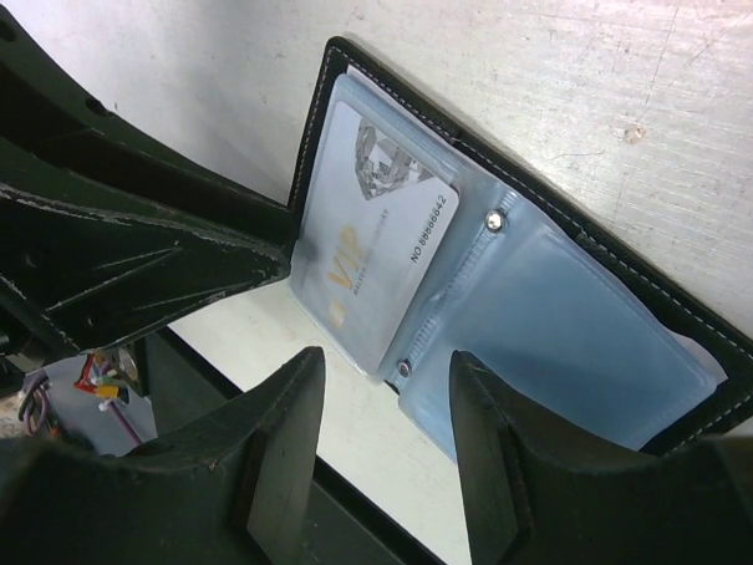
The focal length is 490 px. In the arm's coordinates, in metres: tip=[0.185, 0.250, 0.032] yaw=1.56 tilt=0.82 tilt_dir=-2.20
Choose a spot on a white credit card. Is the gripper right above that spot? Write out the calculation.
White credit card: pixel (380, 212)
Where the gripper would land: (431, 331)
Gap right in the image ≈ -0.018 m
Gap up in the image ≈ 0.038 m
Image right, in the arm's axes = (cos(yaw), sin(yaw)) = (cos(1.56), sin(1.56)) = (0.011, 1.000)
Image up, in the arm's axes = (-sin(yaw), cos(yaw)) = (-1.000, 0.011)
Move = gap right × image right + gap up × image up = -0.018 × (0.011, 1.000) + 0.038 × (-1.000, 0.011) = (-0.038, -0.018) m
Goal = tip + move = (0.185, 0.250) + (-0.038, -0.018) = (0.147, 0.232) m
Distance to move = √((-0.038)² + (-0.018)²) = 0.042 m
Lined up (within 0.02 m)? 0.042 ≥ 0.02, so no
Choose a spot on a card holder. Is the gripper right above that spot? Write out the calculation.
Card holder: pixel (532, 289)
Where the gripper would land: (431, 331)
Gap right in the image ≈ 0.034 m
Gap up in the image ≈ 0.025 m
Image right, in the arm's axes = (cos(yaw), sin(yaw)) = (cos(1.56), sin(1.56)) = (0.011, 1.000)
Image up, in the arm's axes = (-sin(yaw), cos(yaw)) = (-1.000, 0.011)
Move = gap right × image right + gap up × image up = 0.034 × (0.011, 1.000) + 0.025 × (-1.000, 0.011) = (-0.025, 0.034) m
Goal = tip + move = (0.185, 0.250) + (-0.025, 0.034) = (0.160, 0.284) m
Distance to move = √((-0.025)² + 0.034²) = 0.042 m
Lined up (within 0.02 m)? 0.042 ≥ 0.02, so no
